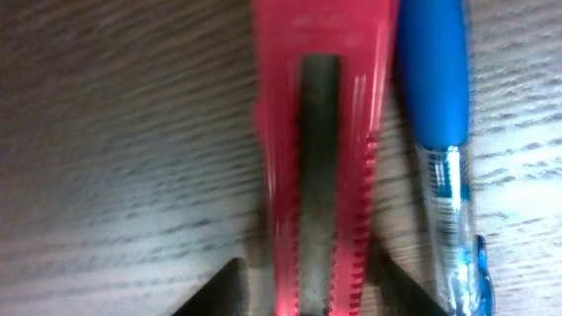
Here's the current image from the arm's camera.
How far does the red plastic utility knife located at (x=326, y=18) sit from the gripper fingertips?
7.1 cm
